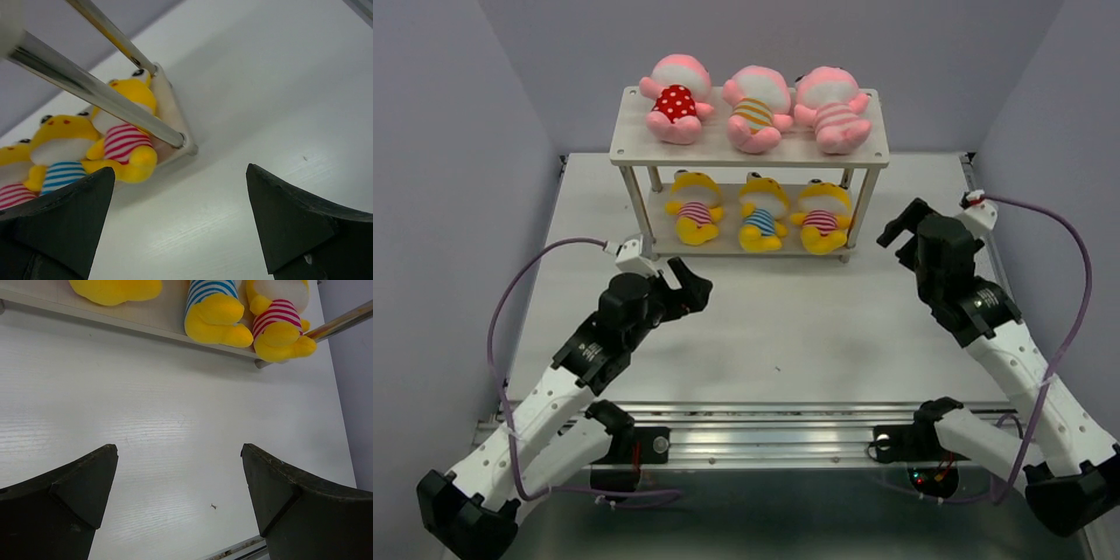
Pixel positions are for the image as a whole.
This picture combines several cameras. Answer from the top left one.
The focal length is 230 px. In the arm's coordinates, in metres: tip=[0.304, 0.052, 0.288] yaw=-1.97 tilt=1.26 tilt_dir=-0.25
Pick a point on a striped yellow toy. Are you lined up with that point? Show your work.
Striped yellow toy: at (125, 140)
Going straight down, the gripper lands at: (254, 204)
Error right in the picture: about -0.152 m
Error up in the picture: about 0.088 m
Picture right, in the arm's axes = (cos(yaw), sin(yaw)) = (cos(-1.97), sin(-1.97)) = (-0.389, -0.921)
Picture up, in the arm's axes = (-sin(yaw), cos(yaw)) = (0.921, -0.389)
Move = error right * picture right + error up * picture up = -0.152 * (-0.389, -0.921) + 0.088 * (0.921, -0.389) = (0.140, 0.106) m
Goal = tip + move = (0.304, 0.052) + (0.140, 0.106) = (0.444, 0.158) m
Length of the move = sqrt(0.140^2 + 0.106^2) = 0.176 m
Lined up (within 0.02 m)? 0.176 >= 0.02, so no
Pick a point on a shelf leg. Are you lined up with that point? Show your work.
Shelf leg: at (98, 96)
Going straight down, the gripper lands at: (254, 204)
Error right in the picture: about -0.091 m
Error up in the picture: about 0.083 m
Picture right, in the arm's axes = (cos(yaw), sin(yaw)) = (cos(-1.97), sin(-1.97)) = (-0.389, -0.921)
Picture up, in the arm's axes = (-sin(yaw), cos(yaw)) = (0.921, -0.389)
Move = error right * picture right + error up * picture up = -0.091 * (-0.389, -0.921) + 0.083 * (0.921, -0.389) = (0.112, 0.052) m
Goal = tip + move = (0.304, 0.052) + (0.112, 0.052) = (0.416, 0.104) m
Length of the move = sqrt(0.112^2 + 0.052^2) = 0.123 m
Lined up (within 0.02 m)? 0.123 >= 0.02, so no
